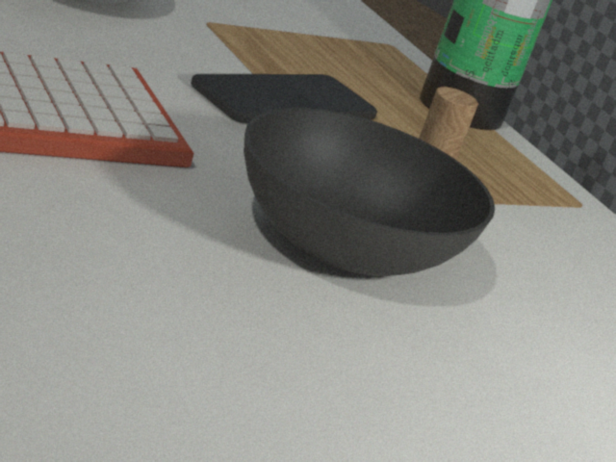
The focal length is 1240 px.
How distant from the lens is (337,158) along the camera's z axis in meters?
0.828

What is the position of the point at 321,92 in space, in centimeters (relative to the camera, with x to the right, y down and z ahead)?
(1.1, -11.0, 98.7)

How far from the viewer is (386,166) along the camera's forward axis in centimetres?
83.0

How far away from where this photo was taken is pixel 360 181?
2.717 ft

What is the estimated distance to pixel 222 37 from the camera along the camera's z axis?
1061 mm

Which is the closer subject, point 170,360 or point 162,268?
point 170,360

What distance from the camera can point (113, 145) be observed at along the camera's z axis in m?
0.780

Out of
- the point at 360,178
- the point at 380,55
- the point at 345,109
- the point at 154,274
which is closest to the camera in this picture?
the point at 154,274

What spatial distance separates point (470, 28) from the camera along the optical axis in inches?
39.91

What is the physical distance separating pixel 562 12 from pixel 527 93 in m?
0.110

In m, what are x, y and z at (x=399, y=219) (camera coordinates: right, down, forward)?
(0.060, -0.007, 0.814)

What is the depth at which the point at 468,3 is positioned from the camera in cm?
101.2

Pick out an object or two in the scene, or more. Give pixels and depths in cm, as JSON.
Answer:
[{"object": "phone", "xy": [278, 93], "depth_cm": 95.7}]

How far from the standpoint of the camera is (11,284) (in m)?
0.630

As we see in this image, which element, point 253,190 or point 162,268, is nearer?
point 162,268

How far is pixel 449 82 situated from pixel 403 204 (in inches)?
9.71

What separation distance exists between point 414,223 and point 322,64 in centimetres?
30.7

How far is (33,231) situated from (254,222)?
14.8 cm
